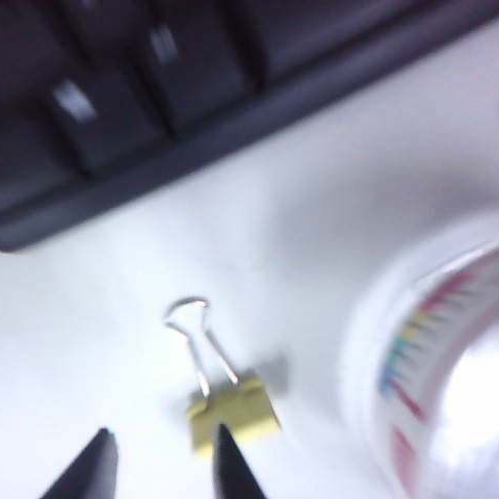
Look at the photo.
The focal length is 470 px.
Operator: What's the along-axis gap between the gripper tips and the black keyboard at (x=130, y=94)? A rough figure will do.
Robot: 5 cm
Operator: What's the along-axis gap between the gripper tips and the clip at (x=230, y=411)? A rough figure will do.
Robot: 4 cm
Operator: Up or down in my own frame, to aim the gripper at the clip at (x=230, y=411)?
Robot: Down
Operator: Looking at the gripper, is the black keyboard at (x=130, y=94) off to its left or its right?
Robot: Left
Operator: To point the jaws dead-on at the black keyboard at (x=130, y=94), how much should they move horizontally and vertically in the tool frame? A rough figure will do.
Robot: 1 cm left / 6 cm up
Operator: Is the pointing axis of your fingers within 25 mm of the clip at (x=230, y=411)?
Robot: No
